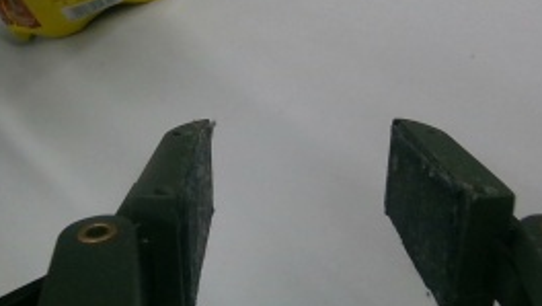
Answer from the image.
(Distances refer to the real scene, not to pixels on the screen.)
Question: Please determine how far apart the spot at (216, 292) and the spot at (421, 194) are.
Answer: 107 millimeters

Question: Could you estimate how far the spot at (177, 194) is from the camera?
Answer: 73 millimeters

Question: how about the spot at (391, 171), is it farther than 170 millimeters from the camera
Answer: no

Question: As seen in the photo, which lies farther from the camera: the spot at (196, 233) or the spot at (85, 161)?
Answer: the spot at (85, 161)

